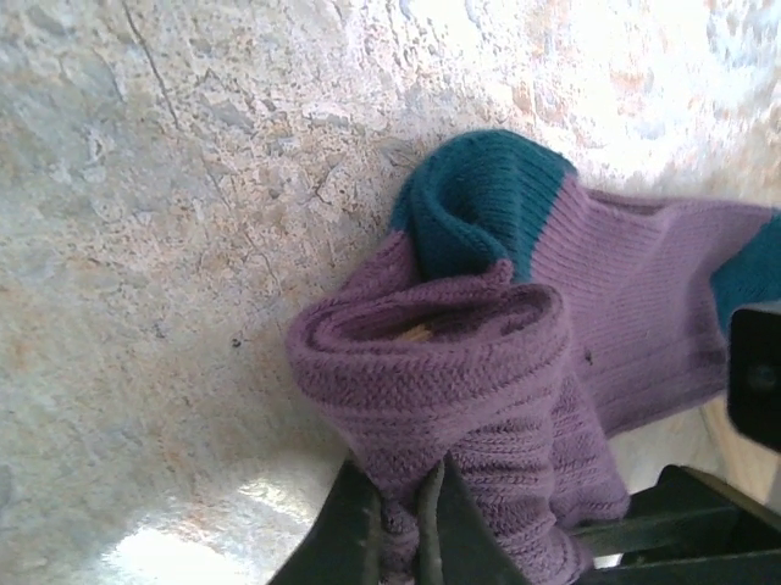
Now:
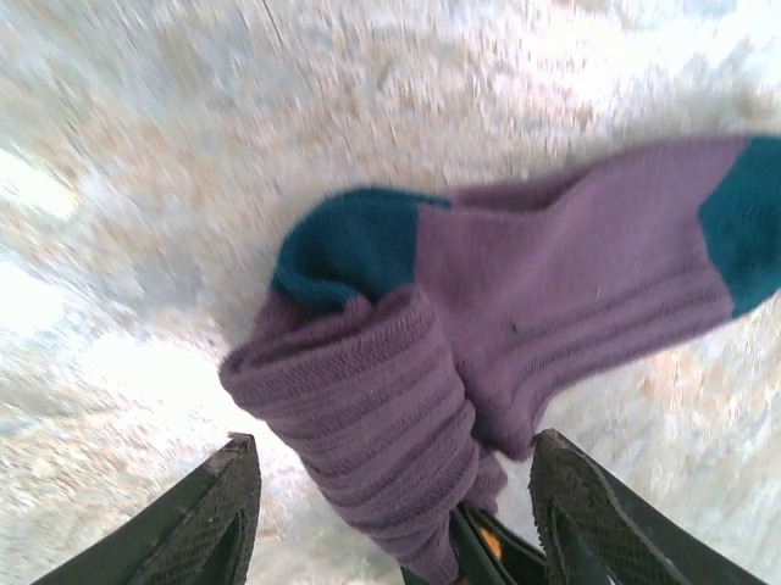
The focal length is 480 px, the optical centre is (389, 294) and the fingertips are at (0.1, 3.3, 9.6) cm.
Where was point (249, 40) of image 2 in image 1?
[125, 118]
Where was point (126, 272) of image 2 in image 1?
out of view
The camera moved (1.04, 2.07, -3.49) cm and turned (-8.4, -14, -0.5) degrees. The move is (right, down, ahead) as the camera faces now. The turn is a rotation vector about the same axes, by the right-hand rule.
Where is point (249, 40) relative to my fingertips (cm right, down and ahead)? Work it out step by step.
In image 1: (125, 118)
Lens distortion: small, but the point shifts too little to triangulate reliably
Estimated depth ≈ 10.5 cm
Right of the camera = (x - centre x) × depth / focal length = (249 - 389) × 10.5 / 480 = -3.1 cm
Down from the camera = (y - centre y) × depth / focal length = (40 - 294) × 10.5 / 480 = -5.6 cm
From the fingertips = (right, down, depth) - fingertips = (-3.1, -5.6, 10.5) - (0.1, 3.3, 9.6) = (-3.2, -8.9, 0.9) cm
Would closing now pinch that exact spot? no
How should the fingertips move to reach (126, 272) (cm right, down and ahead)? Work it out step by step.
In image 1: out of view, so can't triangulate
Estimated depth ≈ 11.3 cm
Right of the camera = (x - centre x) × depth / focal length = (126 - 389) × 11.3 / 480 = -6.2 cm
Down from the camera = (y - centre y) × depth / focal length = (272 - 294) × 11.3 / 480 = -0.5 cm
From the fingertips = (right, down, depth) - fingertips = (-6.2, -0.5, 11.3) - (0.1, 3.3, 9.6) = (-6.3, -3.8, 1.7) cm
Would closing now pinch that exact spot? no
